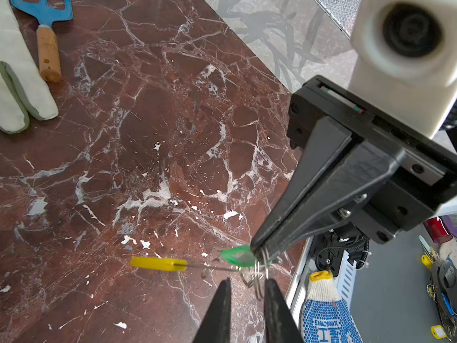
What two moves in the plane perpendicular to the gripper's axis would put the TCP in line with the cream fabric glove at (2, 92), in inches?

11.6 in left, 1.9 in up.

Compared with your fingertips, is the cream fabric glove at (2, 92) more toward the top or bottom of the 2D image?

Top.

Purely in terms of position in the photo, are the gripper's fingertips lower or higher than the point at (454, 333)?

Higher.

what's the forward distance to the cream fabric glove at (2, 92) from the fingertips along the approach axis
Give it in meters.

~0.213 m.

